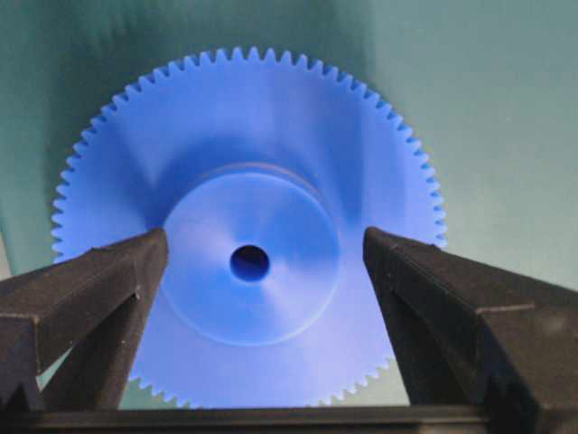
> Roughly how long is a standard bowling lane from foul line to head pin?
It's about 18.3 m (60 ft) from the foul line to the head pin.
> From where this photo was taken, how far away is the spot at (386, 157)?
about 17.3cm
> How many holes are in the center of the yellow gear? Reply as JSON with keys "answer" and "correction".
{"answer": 1, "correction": "The gear is blue, not yellow."}
> Give the depth of the spot at (57, 166) relative to the camera.
about 19.2cm
> Where along the depth axis is the small gear near (248, 262), counting from the camera?
about 17.9cm
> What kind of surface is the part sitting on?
It's on a plain, smooth grey-green surface.
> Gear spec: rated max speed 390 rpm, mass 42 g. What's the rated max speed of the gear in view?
The gear's rated max speed is 390 rpm.
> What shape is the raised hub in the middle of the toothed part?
Round, like a short cylinder
> Work out how far the spot at (476, 79) is from the camera's viewpoint.
about 18.6cm
